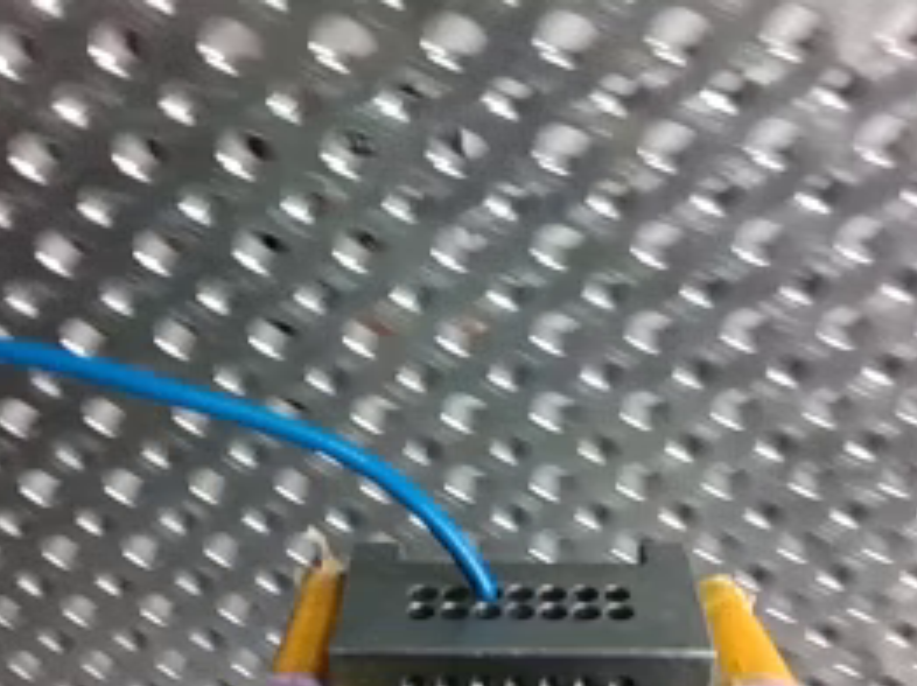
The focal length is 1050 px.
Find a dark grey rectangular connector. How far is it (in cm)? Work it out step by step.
Pixel: (589, 642)
Opposite edges: (337, 631), (704, 627)
Size in pixels = √((704 - 337)² + (631 - 627)²) = 367 px
Real size ≈ 3.9 cm
Depth = focal length · real size / size in pixels = 1050 · 3.9 / 367 = 11.2 cm
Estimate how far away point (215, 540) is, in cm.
25.8
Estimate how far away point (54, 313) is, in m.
0.222
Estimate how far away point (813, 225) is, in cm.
20.7
